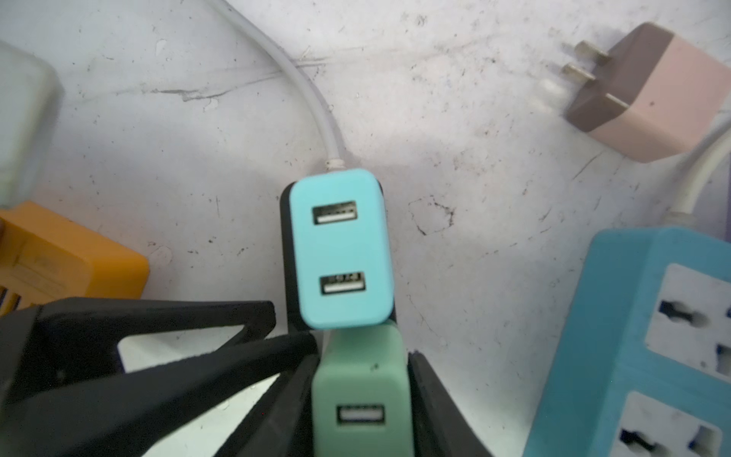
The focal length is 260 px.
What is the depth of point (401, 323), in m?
0.139
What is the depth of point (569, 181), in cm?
13.7
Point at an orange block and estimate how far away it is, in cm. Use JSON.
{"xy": [59, 253], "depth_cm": 13.0}
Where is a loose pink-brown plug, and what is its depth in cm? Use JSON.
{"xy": [657, 99], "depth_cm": 11.0}
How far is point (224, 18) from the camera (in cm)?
16.6
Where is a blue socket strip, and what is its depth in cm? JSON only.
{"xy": [644, 349], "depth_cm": 10.0}
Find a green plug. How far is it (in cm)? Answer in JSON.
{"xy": [362, 380], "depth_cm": 6.5}
